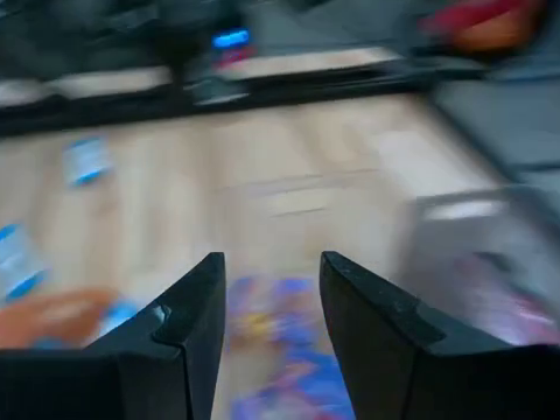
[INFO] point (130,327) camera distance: 6.2 cm.
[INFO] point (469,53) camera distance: 268.7 cm.
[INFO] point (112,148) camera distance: 50.0 cm.
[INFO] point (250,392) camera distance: 28.7 cm.
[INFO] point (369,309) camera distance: 7.7 cm.
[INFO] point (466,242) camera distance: 38.0 cm.
